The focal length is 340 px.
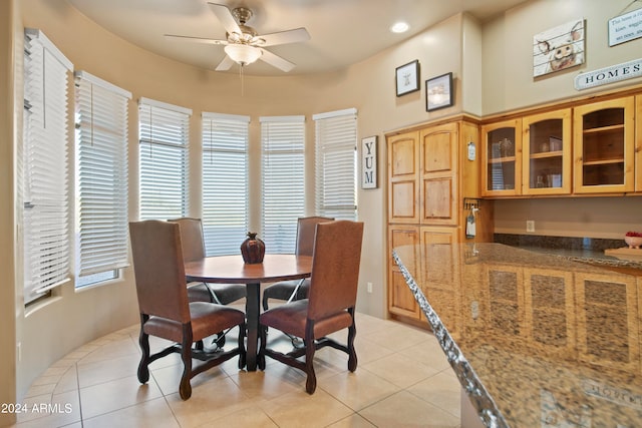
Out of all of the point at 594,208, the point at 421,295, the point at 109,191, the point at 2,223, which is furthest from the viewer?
the point at 109,191

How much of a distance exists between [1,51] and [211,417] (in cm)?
249

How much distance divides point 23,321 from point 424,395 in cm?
279

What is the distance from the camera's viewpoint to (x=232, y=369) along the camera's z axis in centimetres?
271

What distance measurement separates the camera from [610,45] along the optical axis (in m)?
2.68

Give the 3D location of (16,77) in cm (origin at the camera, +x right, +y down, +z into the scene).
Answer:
(-188, -84, 212)

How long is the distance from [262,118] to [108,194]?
7.02ft

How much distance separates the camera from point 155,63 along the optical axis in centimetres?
401

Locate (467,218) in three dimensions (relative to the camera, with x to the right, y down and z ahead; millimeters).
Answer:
(1426, 39, 3314)

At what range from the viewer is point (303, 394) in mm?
2328

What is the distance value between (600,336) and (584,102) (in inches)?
116

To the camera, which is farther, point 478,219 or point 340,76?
point 340,76

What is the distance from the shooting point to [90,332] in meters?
3.24

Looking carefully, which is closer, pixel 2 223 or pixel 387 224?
pixel 2 223

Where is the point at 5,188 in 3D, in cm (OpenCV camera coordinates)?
(-185, -15, 201)

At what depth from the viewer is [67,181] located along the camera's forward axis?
302 centimetres

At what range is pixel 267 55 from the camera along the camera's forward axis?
316 centimetres

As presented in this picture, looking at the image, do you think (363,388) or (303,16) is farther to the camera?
(303,16)

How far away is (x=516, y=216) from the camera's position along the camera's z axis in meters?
3.38

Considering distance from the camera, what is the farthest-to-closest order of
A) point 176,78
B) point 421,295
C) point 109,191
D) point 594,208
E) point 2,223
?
point 176,78
point 109,191
point 594,208
point 2,223
point 421,295

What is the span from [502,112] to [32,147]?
3.94 metres

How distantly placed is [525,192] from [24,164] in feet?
12.9

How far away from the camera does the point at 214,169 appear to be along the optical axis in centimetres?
451
